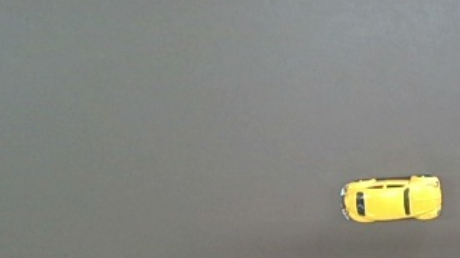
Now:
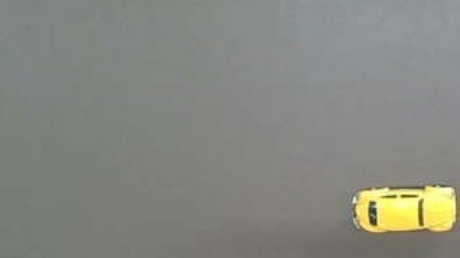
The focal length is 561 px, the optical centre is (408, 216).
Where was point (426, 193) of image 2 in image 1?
[411, 183]
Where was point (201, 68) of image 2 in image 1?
[190, 69]
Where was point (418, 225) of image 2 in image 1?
[405, 214]
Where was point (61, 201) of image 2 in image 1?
[60, 202]
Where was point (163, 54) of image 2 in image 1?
[154, 56]
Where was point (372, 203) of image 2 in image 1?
[360, 194]
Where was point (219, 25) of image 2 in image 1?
[207, 27]
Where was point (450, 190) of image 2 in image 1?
[435, 180]
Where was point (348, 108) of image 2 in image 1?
[333, 104]
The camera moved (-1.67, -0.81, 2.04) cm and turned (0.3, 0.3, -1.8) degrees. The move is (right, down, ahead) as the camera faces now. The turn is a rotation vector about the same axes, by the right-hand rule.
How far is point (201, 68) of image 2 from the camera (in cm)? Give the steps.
Match in image 1: (190, 69)
Lens distortion: small
Without the rotation = (190, 69) rotated by (-0.3, -0.3, 1.8) degrees = (192, 65)
Parallax in x = 192 - 201 = -9 px, too small to triangulate
Depth: about 58.0 cm
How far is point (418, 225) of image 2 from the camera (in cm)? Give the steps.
Match in image 1: (405, 214)
Lens distortion: small
Without the rotation = (405, 214) rotated by (-0.3, -0.3, 1.8) degrees = (402, 217)
Parallax in x = 402 - 418 = -16 px
Pixels from centre = 402 - 408 = -6 px
Depth = (focal length * move right - pixels from centre * move ahead) / parallax = (561 * (-1.67) - (-6) * 2.04) / (-16) = (-936.87 - (-12.24)) / (-16) = -924.63 / (-16) = 57.8 cm
